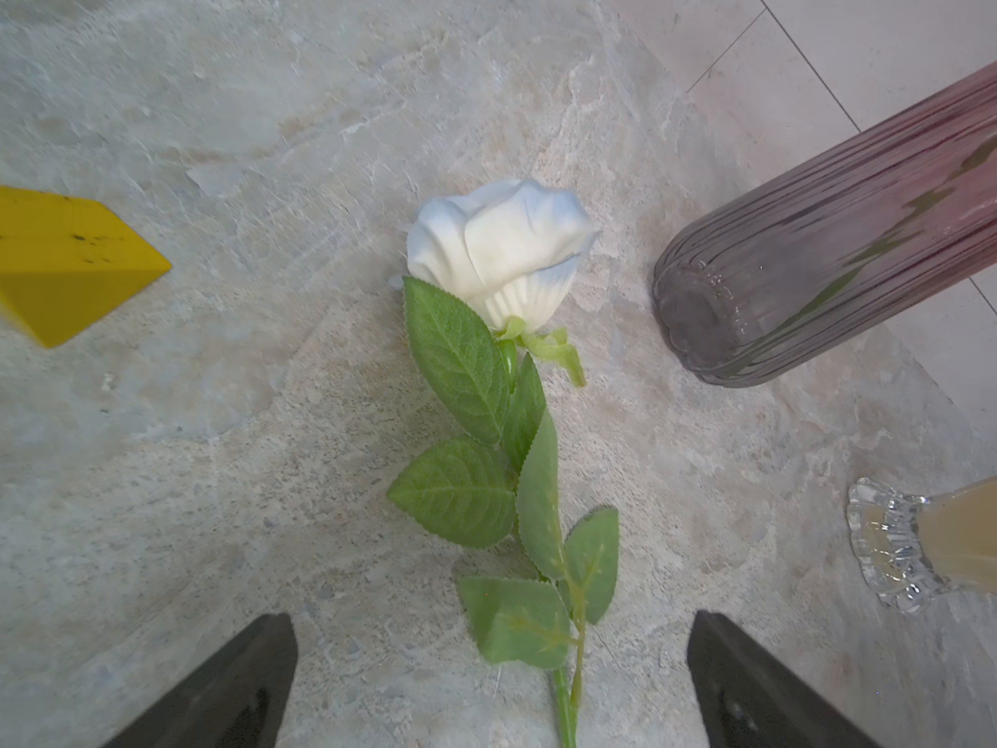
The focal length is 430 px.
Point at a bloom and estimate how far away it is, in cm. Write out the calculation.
Position in the image: (500, 245)
Edge pixels: (461, 299), (539, 184)
Apparent span = √((539 − 461)² + (299 − 184)²) = 139 px
Real span ≈ 4.7 cm
Distance = focal length × real span / apparent span = 430 × 4.7 / 139 = 14.5 cm
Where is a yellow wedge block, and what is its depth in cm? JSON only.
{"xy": [46, 256], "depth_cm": 10.4}
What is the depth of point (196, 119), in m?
0.160
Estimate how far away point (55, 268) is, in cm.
10.3
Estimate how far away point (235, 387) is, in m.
0.140
